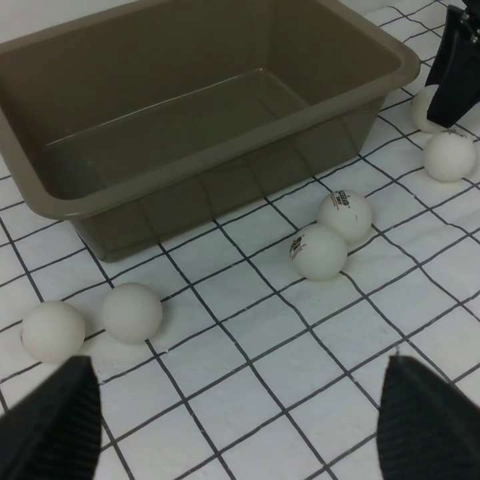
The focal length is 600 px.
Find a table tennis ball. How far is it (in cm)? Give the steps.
Pixel: (53, 322)
Opposite edges: (21, 332), (85, 332)
Apparent size = 85 - 21 = 64 px
Physical size ≈ 3.9 cm
Depth = focal length × physical size / apparent size = 600 × 3.9 / 64 = 36.6 cm
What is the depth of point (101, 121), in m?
0.546
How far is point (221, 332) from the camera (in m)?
0.402
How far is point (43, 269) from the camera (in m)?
0.450
